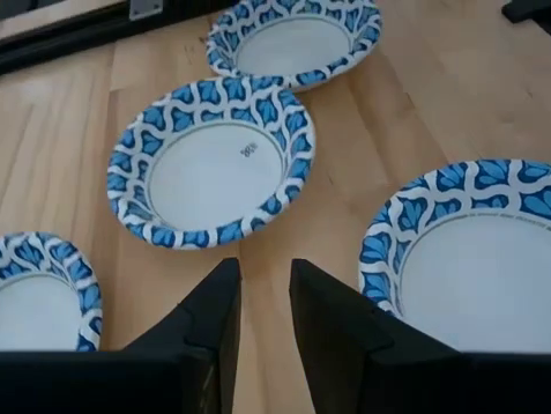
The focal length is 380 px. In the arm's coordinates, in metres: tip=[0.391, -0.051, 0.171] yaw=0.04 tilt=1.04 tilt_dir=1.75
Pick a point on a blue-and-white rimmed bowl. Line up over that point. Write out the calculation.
Blue-and-white rimmed bowl: at (211, 156)
Where the gripper would land: (317, 401)
Gap right in the picture ≈ -0.072 m
Gap up in the picture ≈ 0.213 m
Picture right, in the arm's axes = (cos(yaw), sin(yaw)) = (cos(0.04), sin(0.04)) = (0.999, 0.040)
Picture up, in the arm's axes = (-sin(yaw), cos(yaw)) = (-0.040, 0.999)
Move = gap right × picture right + gap up × picture up = -0.072 × (0.999, 0.040) + 0.213 × (-0.040, 0.999) = (-0.080, 0.210) m
New position = tip + move = (0.391, -0.051) + (-0.080, 0.210) = (0.311, 0.159) m
Distance to move = √((-0.080)² + 0.210²) = 0.225 m
Lined up already (within 0.02 m)? 0.225 ≥ 0.02, so no
